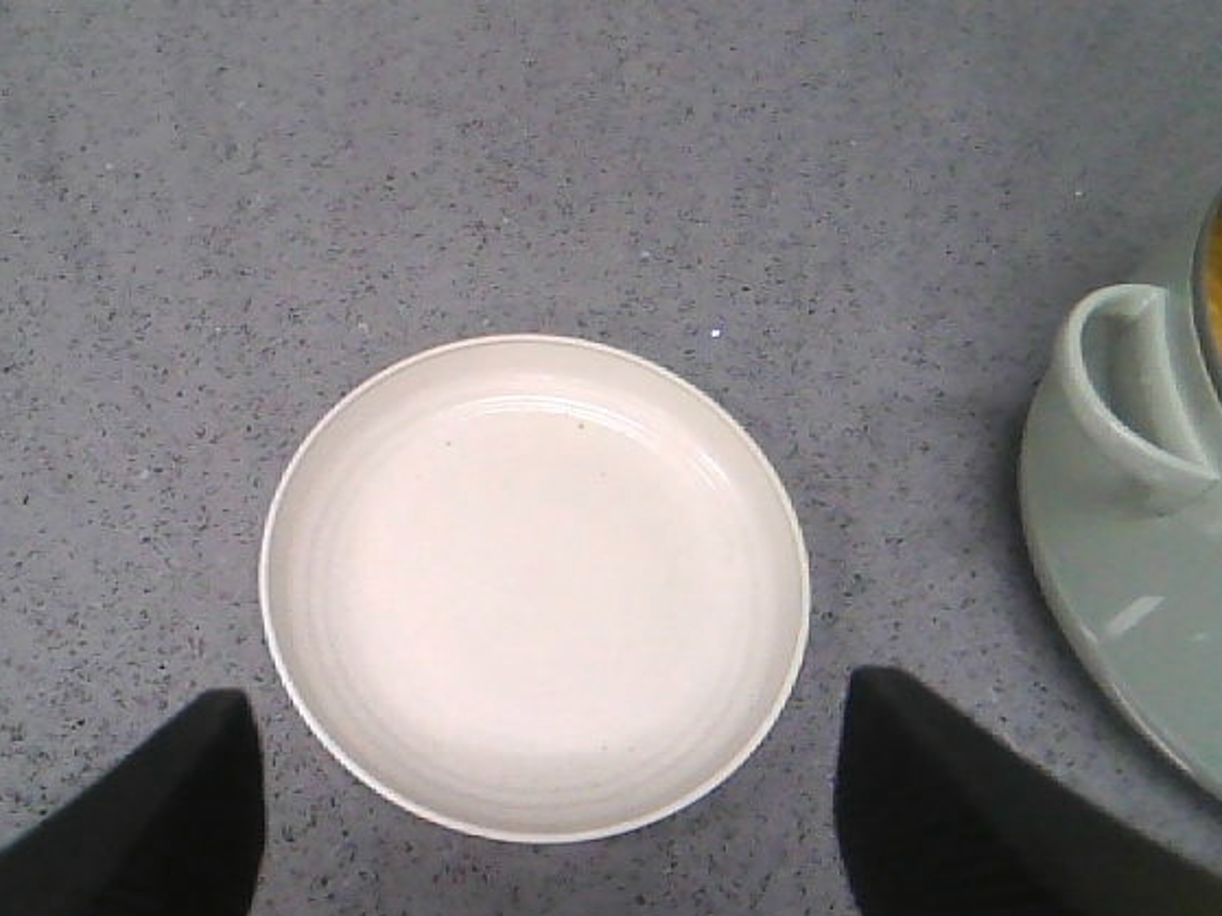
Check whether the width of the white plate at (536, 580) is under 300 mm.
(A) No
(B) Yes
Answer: (B)
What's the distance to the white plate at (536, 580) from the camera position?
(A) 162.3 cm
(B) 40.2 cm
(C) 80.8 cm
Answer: (B)
